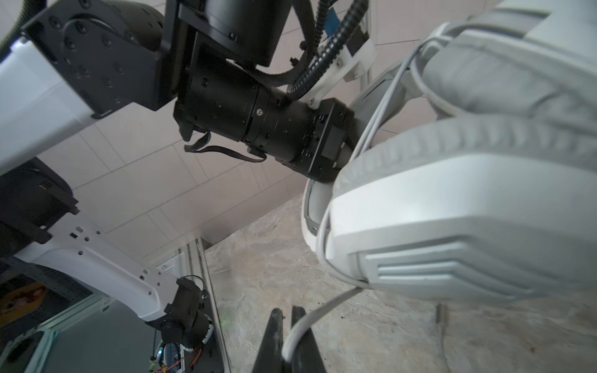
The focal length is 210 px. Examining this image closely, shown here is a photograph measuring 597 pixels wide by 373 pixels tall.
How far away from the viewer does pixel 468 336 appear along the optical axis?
345mm

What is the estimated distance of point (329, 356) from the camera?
0.38m

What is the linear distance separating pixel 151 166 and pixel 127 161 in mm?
52

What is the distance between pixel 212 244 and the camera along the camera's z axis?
754 mm

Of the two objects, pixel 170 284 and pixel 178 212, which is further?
pixel 178 212

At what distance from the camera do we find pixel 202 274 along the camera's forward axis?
0.60m

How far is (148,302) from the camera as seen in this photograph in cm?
33.1

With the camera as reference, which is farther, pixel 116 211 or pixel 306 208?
pixel 116 211

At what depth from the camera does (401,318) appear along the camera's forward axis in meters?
0.39

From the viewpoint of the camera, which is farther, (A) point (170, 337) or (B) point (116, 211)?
(B) point (116, 211)

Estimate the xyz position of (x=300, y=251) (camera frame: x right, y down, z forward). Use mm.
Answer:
(34, 130, 564)

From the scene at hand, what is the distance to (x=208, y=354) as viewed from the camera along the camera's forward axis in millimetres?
429

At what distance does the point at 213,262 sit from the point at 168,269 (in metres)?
0.14

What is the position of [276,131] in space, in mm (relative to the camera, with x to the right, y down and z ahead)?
(-10, -58, 188)

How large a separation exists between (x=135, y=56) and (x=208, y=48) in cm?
4.8

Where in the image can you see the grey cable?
[322,313]

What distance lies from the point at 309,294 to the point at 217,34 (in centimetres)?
45.9

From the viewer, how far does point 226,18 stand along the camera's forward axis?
5.36 inches
